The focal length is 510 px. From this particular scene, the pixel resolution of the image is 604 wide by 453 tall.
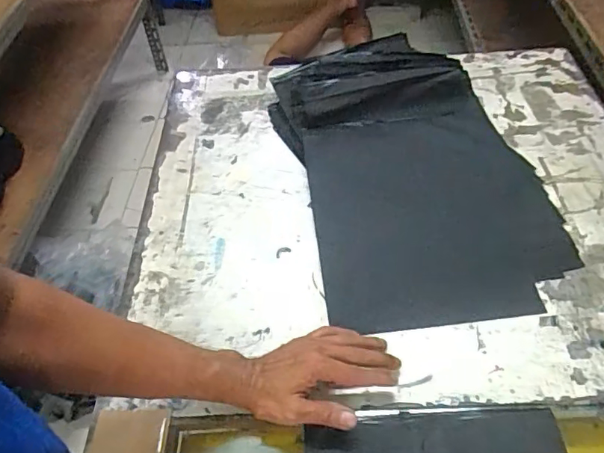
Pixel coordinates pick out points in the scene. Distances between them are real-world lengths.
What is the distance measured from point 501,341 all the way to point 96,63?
5.298ft

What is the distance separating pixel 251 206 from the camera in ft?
2.335

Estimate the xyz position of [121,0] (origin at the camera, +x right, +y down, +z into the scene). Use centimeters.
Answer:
(-61.9, -77.5, 174.6)

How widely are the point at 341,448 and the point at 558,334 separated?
0.272 metres

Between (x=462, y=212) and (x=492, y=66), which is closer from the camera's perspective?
(x=462, y=212)

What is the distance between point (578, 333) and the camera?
0.561 meters

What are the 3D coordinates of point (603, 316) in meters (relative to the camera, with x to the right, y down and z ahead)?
(0.338, 0.101, 0.571)

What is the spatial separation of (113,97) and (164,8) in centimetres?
69.7

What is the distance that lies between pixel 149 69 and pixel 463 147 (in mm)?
2013

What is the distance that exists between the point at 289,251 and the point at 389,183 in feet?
0.560

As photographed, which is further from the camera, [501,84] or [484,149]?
[501,84]

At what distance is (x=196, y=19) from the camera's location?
238.5 cm

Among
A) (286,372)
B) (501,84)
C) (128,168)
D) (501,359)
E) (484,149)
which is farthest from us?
(128,168)

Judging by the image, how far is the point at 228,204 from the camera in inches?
28.30

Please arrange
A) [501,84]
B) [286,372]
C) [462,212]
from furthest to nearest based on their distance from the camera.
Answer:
1. [501,84]
2. [462,212]
3. [286,372]

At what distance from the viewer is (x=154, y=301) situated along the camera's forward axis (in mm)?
621

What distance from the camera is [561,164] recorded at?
2.386 ft

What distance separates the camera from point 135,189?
71.57 inches

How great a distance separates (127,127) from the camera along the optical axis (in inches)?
78.83

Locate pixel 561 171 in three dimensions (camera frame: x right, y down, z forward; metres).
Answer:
(0.365, -0.077, 0.717)

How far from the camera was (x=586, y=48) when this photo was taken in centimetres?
89.7

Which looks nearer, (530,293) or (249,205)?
(530,293)

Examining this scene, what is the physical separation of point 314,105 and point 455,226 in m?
0.287
